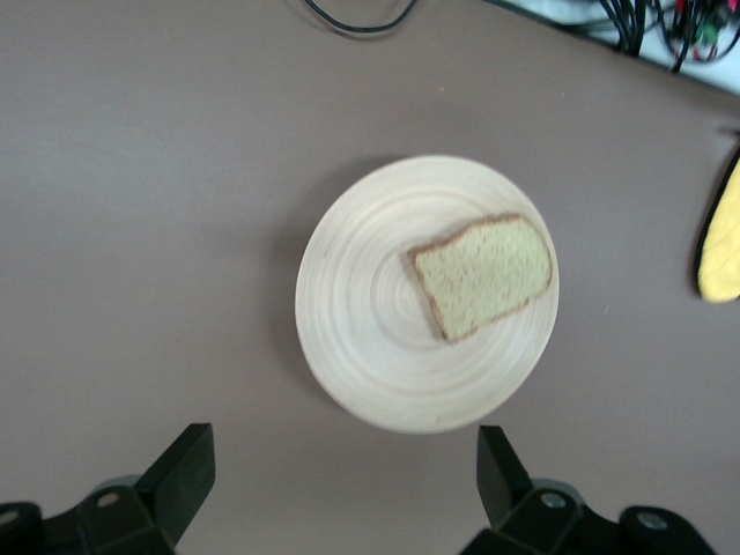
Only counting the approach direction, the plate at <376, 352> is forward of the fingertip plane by 13.3 in.
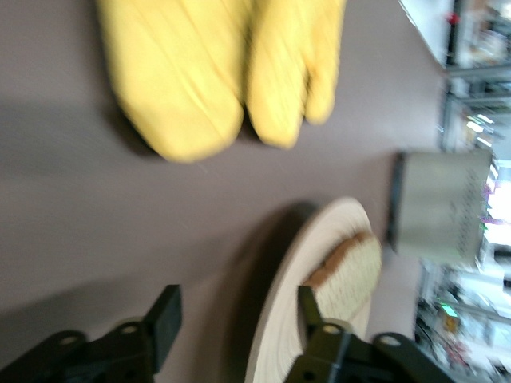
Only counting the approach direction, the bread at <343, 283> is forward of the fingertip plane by 6.4 in.
